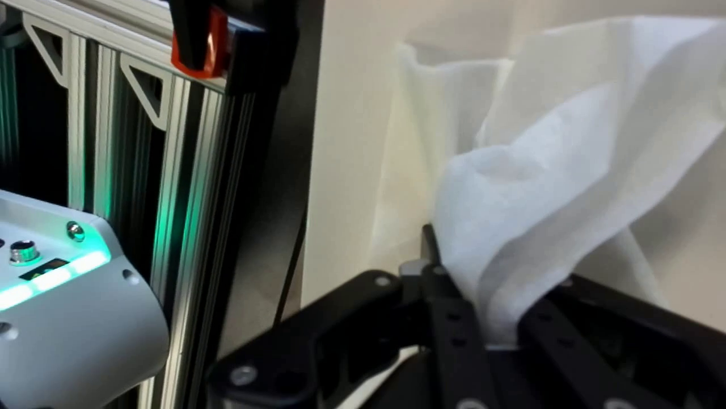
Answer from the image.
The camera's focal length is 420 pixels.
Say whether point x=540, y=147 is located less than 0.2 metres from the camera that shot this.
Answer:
Yes
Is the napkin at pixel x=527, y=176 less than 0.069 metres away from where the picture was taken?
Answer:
No
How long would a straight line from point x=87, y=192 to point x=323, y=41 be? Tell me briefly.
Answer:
That's roughly 0.244 metres.
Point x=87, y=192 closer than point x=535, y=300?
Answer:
No
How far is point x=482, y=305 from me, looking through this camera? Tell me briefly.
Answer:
Somewhere near 0.116 metres.
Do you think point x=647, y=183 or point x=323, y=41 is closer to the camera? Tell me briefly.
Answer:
Point x=647, y=183 is closest.
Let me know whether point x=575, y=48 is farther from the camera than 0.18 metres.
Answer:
No
